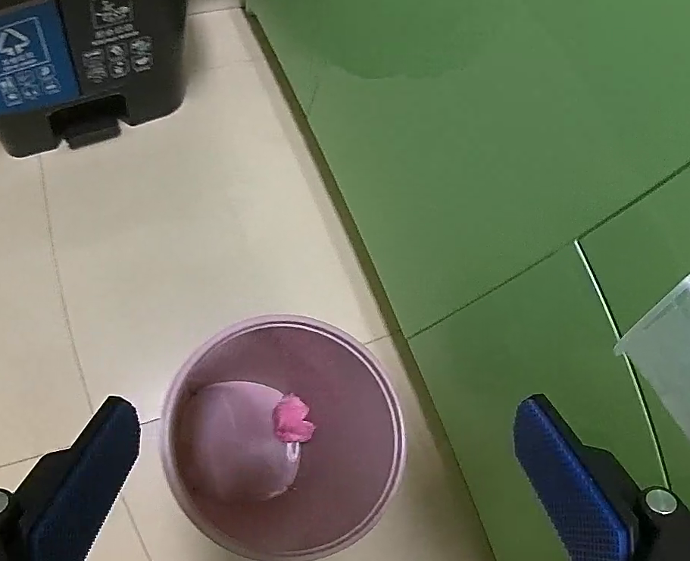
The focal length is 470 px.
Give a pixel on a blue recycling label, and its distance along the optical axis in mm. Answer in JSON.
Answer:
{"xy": [17, 59], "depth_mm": 464}

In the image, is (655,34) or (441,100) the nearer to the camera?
(655,34)

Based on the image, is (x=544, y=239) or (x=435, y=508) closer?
(x=544, y=239)

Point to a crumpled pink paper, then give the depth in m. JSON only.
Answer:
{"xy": [293, 420], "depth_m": 0.540}

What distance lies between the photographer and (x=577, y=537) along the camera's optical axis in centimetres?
7.4

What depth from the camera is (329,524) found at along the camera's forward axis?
1.301 ft

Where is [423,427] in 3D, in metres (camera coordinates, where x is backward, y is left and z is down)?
(-0.683, -0.122, 0.226)

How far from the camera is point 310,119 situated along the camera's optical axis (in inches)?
28.51

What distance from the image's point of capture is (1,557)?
0.05m

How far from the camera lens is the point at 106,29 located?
0.51m

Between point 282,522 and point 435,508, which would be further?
point 435,508

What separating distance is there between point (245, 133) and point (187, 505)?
636 mm

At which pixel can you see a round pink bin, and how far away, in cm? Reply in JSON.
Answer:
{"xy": [186, 368], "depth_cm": 34.3}

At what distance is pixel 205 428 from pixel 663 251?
1.651ft

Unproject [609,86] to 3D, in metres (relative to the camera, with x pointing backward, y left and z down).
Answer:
(-0.257, -0.179, -0.129)

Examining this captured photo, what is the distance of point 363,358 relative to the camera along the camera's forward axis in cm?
41.2

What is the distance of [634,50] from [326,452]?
1.599ft

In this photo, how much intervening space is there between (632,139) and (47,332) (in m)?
0.73

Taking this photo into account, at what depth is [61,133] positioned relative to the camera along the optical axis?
0.66 m

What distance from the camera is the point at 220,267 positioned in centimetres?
68.7
